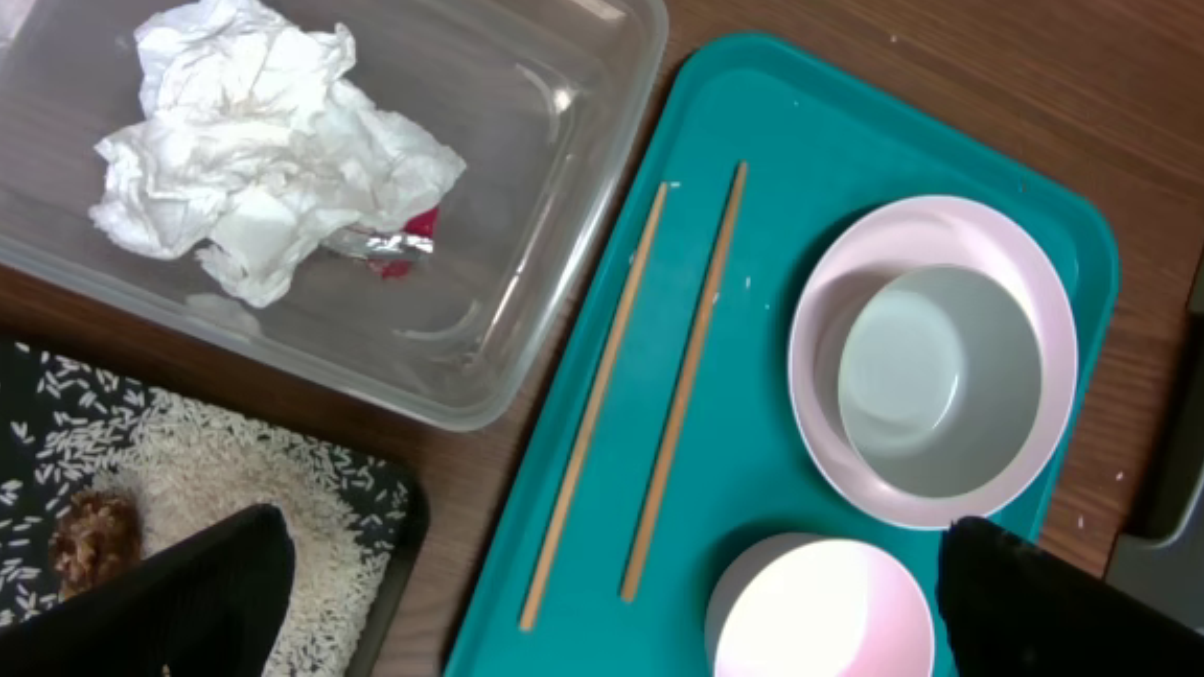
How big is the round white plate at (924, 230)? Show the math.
Actual size ≈ 18.5 cm
Edges: (933, 197), (933, 527)
Size in the image = 527 - 197 = 330 px
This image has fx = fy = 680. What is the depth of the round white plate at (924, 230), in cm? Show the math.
Distance = focal length * actual size / size in the image = 680 * 18.5 / 330 = 38.1 cm
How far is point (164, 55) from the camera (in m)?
0.270
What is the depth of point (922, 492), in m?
0.370
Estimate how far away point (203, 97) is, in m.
0.269
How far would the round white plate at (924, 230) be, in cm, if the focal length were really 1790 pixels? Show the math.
Distance = focal length * actual size / size in the image = 1790 * 18.5 / 330 = 100.3 cm
